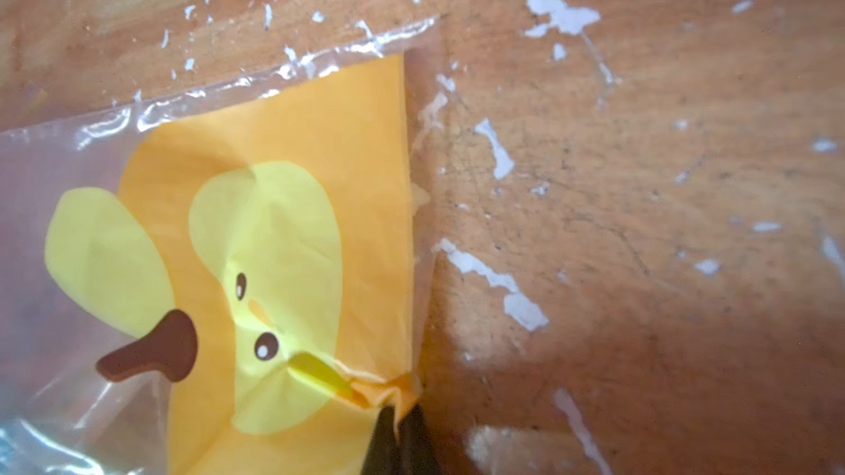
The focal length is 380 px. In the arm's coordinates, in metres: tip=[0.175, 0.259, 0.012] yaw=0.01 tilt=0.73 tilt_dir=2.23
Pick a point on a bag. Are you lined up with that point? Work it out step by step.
Bag: at (282, 244)
Spot straight below the gripper: (412, 420)
Offset right in the image ≈ -0.038 m
Offset up in the image ≈ 0.042 m
Image right, in the arm's axes = (cos(yaw), sin(yaw)) = (cos(0.01), sin(0.01)) = (1.000, 0.010)
Image up, in the arm's axes = (-sin(yaw), cos(yaw)) = (-0.010, 1.000)
Move = offset right * image right + offset up * image up = -0.038 * (1.000, 0.010) + 0.042 * (-0.010, 1.000) = (-0.038, 0.042) m
New position = tip + move = (0.175, 0.259) + (-0.038, 0.042) = (0.137, 0.301) m
Distance to move = sqrt((-0.038)^2 + 0.042^2) = 0.057 m
Lined up (within 0.02 m)? 0.057 >= 0.02, so no
